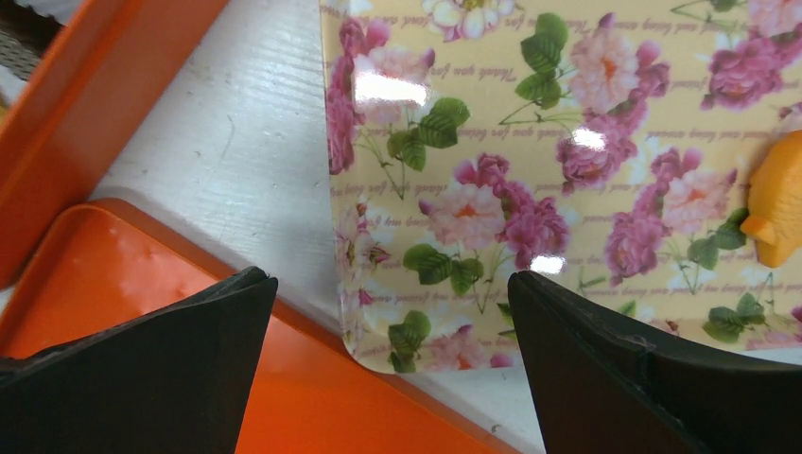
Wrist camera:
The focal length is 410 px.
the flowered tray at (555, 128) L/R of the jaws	Right.
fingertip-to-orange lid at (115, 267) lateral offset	Left 12.2 centimetres.
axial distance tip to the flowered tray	6.3 centimetres.
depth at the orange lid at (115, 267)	18.0 centimetres.
